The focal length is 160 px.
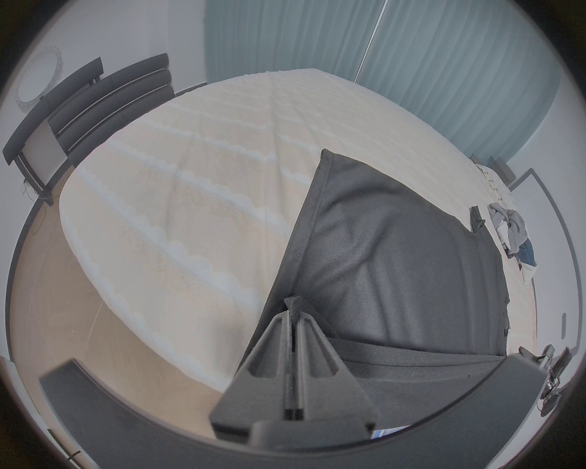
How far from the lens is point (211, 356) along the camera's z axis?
0.095 meters

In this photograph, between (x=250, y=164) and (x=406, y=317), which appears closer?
(x=406, y=317)

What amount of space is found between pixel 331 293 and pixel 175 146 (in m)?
0.289

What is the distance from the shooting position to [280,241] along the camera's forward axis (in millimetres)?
149

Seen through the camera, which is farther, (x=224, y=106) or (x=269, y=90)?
(x=269, y=90)

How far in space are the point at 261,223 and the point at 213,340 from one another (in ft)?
0.364

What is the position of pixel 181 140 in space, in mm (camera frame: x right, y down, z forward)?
(-175, -149, 197)

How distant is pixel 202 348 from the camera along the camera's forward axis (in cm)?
9.6

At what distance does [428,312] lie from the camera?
0.137m

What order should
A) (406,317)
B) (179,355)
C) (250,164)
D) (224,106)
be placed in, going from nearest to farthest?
(179,355)
(406,317)
(250,164)
(224,106)

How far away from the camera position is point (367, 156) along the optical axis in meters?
0.259

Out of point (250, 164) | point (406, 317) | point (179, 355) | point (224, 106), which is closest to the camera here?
point (179, 355)

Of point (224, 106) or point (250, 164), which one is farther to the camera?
point (224, 106)

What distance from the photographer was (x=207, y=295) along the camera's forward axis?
0.375 ft

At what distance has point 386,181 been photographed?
214 mm

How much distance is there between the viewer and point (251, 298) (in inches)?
4.75

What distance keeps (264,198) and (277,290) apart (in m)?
0.097

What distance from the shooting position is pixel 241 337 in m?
0.106

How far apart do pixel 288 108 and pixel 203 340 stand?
0.422m

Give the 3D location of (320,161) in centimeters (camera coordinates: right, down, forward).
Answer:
(4.1, -10.3, 21.0)

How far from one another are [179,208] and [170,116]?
264 millimetres

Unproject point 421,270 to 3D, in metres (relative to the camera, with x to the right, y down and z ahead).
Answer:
(0.163, 0.045, 0.161)

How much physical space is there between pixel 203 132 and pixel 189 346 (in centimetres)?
29.2
